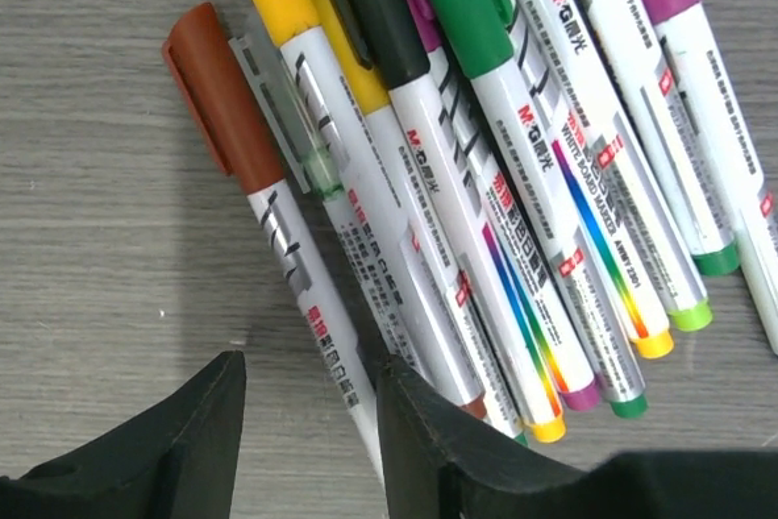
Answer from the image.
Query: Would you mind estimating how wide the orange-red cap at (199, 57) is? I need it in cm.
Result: 1.5
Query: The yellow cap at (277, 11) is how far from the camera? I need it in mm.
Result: 114
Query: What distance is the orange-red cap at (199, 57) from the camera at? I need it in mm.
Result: 124
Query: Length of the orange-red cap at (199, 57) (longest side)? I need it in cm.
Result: 4.0
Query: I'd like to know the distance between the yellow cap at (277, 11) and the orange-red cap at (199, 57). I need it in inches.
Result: 0.8
